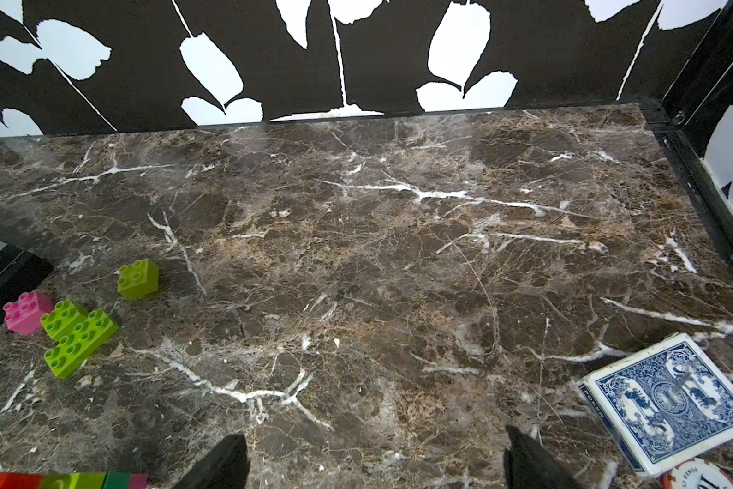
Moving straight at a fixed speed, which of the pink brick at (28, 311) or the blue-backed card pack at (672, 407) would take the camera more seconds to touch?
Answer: the pink brick
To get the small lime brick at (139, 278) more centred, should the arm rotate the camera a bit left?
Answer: yes
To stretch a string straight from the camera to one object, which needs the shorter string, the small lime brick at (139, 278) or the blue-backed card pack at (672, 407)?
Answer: the blue-backed card pack
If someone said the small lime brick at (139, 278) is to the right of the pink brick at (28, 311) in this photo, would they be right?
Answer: yes
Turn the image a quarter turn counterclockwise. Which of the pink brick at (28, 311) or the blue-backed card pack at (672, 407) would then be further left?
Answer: the pink brick
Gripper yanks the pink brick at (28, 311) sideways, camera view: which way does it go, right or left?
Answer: right
